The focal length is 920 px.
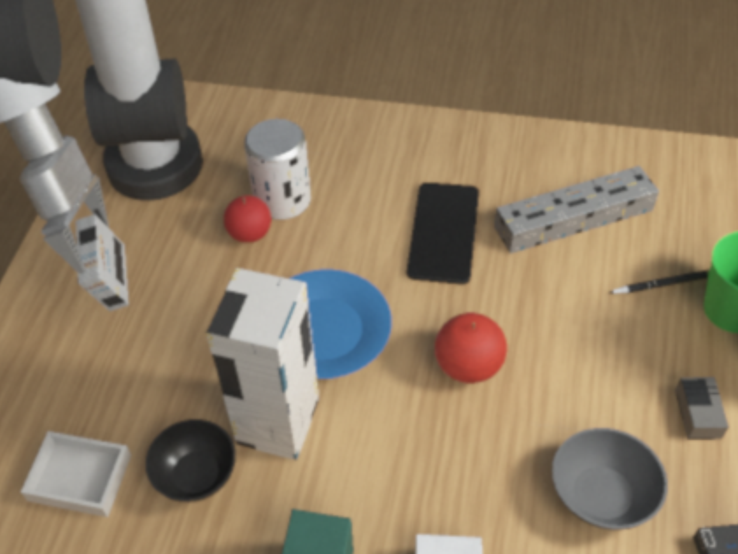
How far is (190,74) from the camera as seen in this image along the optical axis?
7.571 ft

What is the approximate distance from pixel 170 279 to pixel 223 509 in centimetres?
31.7

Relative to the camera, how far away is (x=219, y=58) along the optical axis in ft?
7.687

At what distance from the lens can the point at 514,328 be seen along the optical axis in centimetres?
105.9

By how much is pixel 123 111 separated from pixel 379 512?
56.6 cm

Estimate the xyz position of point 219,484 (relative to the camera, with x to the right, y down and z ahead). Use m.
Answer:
(-0.149, 0.208, 0.903)

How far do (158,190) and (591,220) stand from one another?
21.40 inches

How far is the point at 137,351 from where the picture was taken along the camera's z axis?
3.433ft

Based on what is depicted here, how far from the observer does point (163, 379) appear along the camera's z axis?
1022mm

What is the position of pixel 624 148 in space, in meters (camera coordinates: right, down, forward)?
(0.332, -0.167, 1.237)

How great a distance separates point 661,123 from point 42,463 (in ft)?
5.451

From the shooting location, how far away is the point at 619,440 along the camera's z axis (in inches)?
36.82

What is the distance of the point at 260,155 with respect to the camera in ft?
3.568

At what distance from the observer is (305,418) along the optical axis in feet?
3.136

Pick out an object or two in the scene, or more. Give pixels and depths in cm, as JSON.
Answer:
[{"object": "phone", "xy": [444, 234], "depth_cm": 113.9}, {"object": "can", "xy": [279, 167], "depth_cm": 109.4}, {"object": "box", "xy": [102, 263], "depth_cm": 87.2}]
